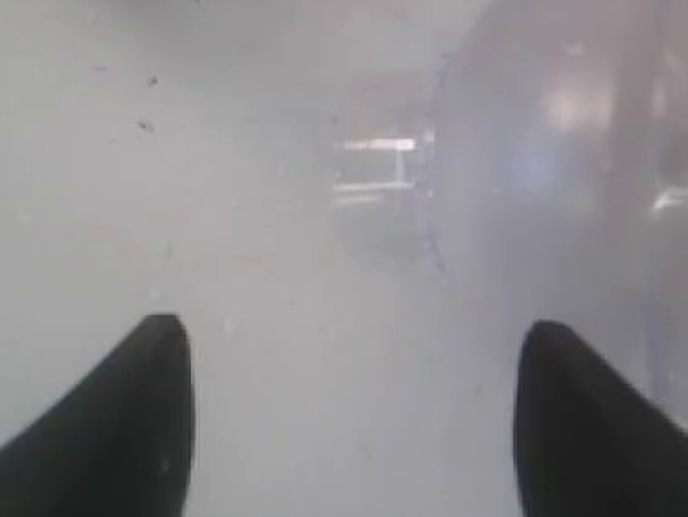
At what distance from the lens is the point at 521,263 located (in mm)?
191

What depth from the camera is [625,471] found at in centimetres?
8.4

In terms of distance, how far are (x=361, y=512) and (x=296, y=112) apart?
0.09 m

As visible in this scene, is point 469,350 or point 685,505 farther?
point 469,350

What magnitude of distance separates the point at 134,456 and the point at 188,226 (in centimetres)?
10.3

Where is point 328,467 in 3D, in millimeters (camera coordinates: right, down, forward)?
(-3, 46, 205)

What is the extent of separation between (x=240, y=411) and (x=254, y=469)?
0.046 ft

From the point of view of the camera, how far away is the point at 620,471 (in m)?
0.08

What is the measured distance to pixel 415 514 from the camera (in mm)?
208

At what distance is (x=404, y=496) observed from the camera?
207 millimetres

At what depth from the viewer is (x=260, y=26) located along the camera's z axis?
0.583ft

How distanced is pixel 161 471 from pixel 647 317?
0.415 feet

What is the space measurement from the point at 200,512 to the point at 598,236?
0.354 ft

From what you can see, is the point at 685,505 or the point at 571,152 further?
the point at 571,152

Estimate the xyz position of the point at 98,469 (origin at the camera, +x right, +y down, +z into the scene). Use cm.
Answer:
(-2.2, 1.9, 8.2)

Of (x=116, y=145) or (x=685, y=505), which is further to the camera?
(x=116, y=145)

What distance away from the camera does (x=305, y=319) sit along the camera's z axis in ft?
0.64

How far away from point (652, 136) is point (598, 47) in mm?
22

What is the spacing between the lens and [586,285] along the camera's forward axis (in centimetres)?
19.2

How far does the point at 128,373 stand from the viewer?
0.10 meters

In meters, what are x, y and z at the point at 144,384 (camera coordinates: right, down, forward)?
(-0.022, 0.014, 0.098)
